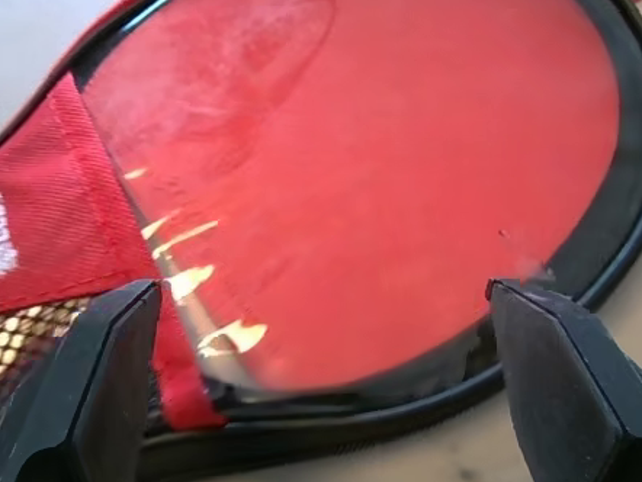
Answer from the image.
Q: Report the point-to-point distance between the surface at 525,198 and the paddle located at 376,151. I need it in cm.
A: about 4.4 centimeters
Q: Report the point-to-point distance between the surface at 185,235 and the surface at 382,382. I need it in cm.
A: about 7.2 centimeters
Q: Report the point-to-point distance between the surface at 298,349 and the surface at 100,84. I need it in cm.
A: about 11.7 centimeters
